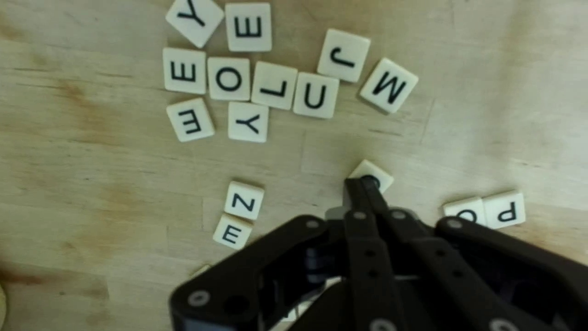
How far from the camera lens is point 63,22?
0.151 meters

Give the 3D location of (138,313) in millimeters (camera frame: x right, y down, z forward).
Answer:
(-108, 100, 230)

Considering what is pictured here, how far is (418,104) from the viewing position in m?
0.155

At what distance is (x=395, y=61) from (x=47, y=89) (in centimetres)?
16.6

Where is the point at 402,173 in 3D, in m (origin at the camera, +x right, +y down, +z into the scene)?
(0.053, 0.003, 0.170)

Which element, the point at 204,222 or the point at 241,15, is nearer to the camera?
the point at 241,15

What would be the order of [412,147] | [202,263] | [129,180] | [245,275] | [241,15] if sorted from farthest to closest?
[202,263]
[129,180]
[412,147]
[241,15]
[245,275]

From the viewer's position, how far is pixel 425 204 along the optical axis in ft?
0.581

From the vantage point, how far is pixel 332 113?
15.5cm

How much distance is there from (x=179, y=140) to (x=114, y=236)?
8.3cm

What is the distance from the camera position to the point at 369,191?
15.0 centimetres

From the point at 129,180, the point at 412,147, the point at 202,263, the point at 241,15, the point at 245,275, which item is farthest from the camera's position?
the point at 202,263

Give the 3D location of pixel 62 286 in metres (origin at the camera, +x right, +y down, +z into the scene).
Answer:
(-0.156, 0.080, 0.225)

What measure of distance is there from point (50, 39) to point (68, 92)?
0.080 ft

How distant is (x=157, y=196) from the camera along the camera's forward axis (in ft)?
0.616

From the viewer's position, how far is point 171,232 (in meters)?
0.198

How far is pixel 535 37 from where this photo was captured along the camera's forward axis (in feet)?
0.456

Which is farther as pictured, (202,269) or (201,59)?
(202,269)

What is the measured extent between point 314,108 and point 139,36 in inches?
3.32

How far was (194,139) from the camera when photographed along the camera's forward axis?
0.561 ft

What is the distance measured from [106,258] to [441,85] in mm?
214
